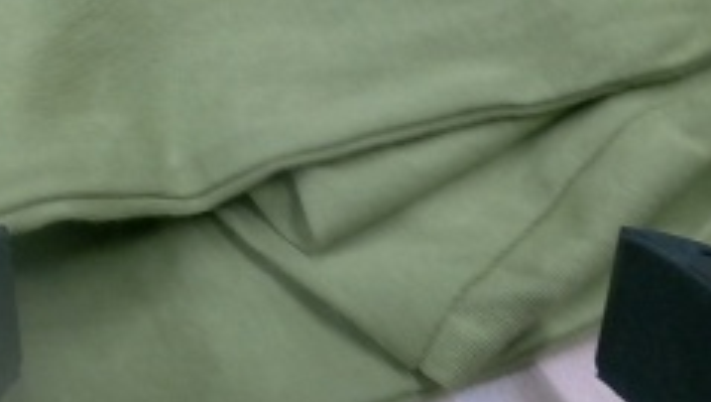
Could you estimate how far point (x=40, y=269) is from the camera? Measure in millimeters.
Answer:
approx. 120 millimeters
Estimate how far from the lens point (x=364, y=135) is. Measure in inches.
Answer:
approx. 4.8 inches
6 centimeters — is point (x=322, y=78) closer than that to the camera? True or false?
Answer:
false
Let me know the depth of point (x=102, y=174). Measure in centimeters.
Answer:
approx. 10.6 centimeters
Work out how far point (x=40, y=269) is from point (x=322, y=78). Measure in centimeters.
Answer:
approx. 6.8 centimeters
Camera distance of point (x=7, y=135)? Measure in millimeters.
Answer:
approx. 101 millimeters
